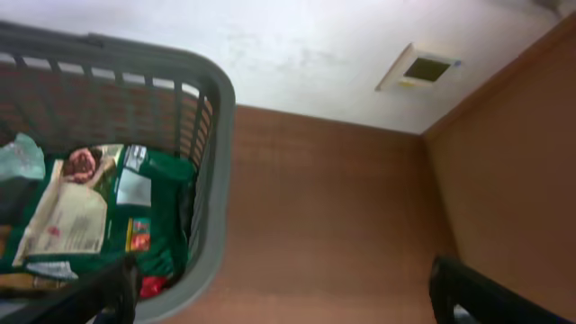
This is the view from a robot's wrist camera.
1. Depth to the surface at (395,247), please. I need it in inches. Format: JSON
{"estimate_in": 24.9}
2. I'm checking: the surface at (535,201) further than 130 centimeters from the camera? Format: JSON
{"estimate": false}
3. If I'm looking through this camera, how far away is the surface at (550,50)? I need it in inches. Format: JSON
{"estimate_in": 21.7}
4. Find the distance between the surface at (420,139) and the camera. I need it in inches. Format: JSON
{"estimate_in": 32.5}
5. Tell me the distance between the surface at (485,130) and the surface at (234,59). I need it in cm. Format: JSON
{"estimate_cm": 57.8}
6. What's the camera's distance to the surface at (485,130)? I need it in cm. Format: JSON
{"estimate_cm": 65.7}
